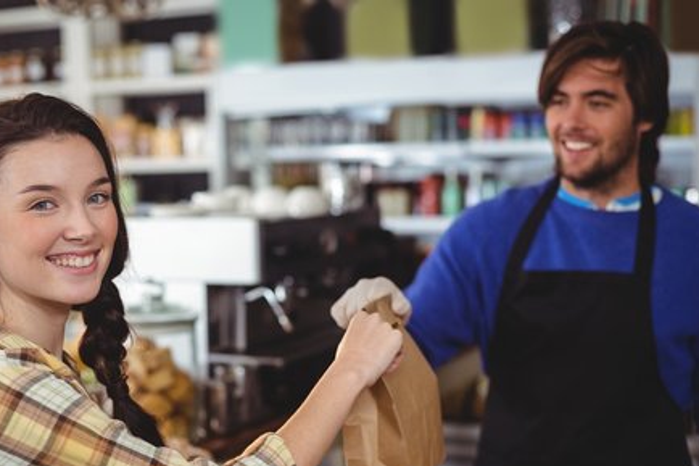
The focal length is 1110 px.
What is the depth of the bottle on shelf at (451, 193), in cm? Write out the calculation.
Edges: (451, 169), (451, 217)
Physical span ≈ 25.9 cm
Span in pixels = 217 - 169 = 48 px
Depth = focal length × physical span / span in pixels = 1110 × 25.9 / 48 = 598.9 cm
